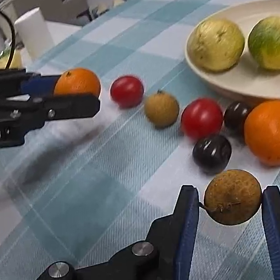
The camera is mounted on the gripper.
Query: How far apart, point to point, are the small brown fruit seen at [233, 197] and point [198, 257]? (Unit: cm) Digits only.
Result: 6.1
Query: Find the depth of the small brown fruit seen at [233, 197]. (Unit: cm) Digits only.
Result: 11.2
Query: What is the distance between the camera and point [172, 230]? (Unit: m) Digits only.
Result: 0.088
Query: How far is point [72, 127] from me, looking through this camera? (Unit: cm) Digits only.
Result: 28.0
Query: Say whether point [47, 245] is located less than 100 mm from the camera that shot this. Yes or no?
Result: no
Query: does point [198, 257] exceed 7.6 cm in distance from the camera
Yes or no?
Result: yes
